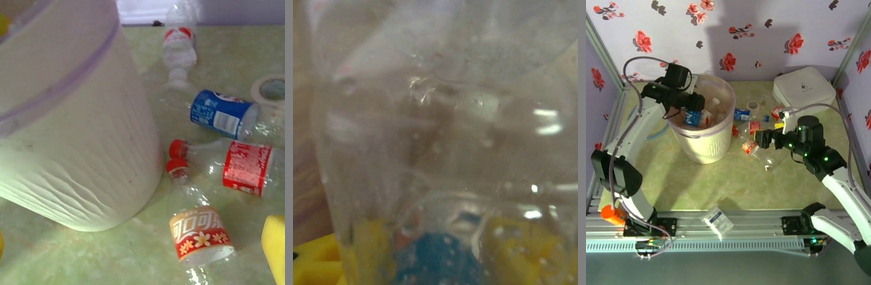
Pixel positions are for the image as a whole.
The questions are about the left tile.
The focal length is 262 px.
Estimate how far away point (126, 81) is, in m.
0.25
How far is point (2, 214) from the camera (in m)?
0.47
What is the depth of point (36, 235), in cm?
42.0
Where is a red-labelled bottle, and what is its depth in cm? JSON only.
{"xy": [251, 167], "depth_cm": 29.8}
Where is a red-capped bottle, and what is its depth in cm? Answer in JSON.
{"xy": [195, 226], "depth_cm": 28.2}
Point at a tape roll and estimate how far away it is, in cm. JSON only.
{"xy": [276, 89], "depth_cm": 37.8}
